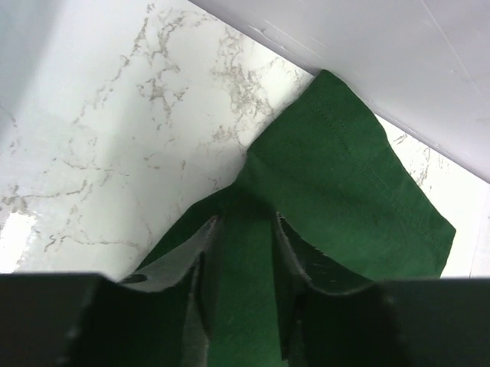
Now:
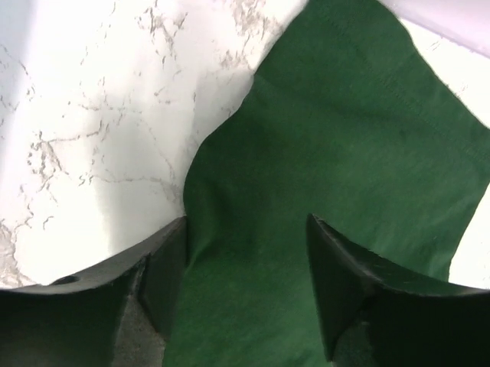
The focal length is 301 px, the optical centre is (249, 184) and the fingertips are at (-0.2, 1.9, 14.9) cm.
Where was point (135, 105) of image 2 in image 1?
[123, 168]
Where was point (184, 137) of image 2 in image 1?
[168, 203]
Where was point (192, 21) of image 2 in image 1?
[191, 94]
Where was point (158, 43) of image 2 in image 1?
[156, 111]
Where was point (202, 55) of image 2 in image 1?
[196, 126]
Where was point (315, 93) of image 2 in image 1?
[300, 173]
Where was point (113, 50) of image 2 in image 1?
[110, 112]
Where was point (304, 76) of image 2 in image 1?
[291, 156]
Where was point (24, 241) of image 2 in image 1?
out of view
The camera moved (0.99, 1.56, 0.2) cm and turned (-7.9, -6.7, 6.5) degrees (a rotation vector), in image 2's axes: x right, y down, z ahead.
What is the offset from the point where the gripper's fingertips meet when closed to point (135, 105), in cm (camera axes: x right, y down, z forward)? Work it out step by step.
Match in image 1: (123, 168)
Lens distortion: small
With the camera's turn undone = (123, 168) rotated by (7.9, 6.7, -6.5) degrees = (158, 140)
Shift in y = 140 - 105 = 35 px
Pixels from centre = 140 - 184 = -44 px
Depth = (focal length * move down - pixels from centre * move ahead) / shift = (301 * 1.56 - (-44) * 0.2) / 35 = (469.56 - (-8.8)) / 35 = 478.36 / 35 = 13.7 cm
Right of the camera = (x - centre x) * depth / focal length = (135 - 249) * 13.7 / 301 = -5.2 cm
Down from the camera = (y - centre y) * depth / focal length = (105 - 184) * 13.7 / 301 = -3.6 cm
Offset = (right, down, depth) - fingertips = (-5.2, -3.6, 13.7) - (-0.2, 1.9, 14.9) = (-5.0, -5.5, -1.2) cm
Would the fingertips close on that exact spot? no
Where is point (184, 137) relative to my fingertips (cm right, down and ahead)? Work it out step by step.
Match in image 1: (168, 203)
Lens distortion: small
With the camera's turn undone = (168, 203) rotated by (7.9, 6.7, -6.5) degrees = (205, 168)
Shift in y = 168 - 137 = 31 px
Pixels from centre = 168 - 184 = -16 px
Depth = (focal length * move down - pixels from centre * move ahead) / shift = (301 * 1.56 - (-16) * 0.2) / 31 = (469.56 - (-3.2)) / 31 = 472.76 / 31 = 15.3 cm
Right of the camera = (x - centre x) * depth / focal length = (184 - 249) * 15.3 / 301 = -3.3 cm
Down from the camera = (y - centre y) * depth / focal length = (137 - 184) * 15.3 / 301 = -2.4 cm
Offset = (right, down, depth) - fingertips = (-3.3, -2.4, 15.3) - (-0.2, 1.9, 14.9) = (-3.1, -4.3, 0.4) cm
Would the fingertips close on that exact spot? no
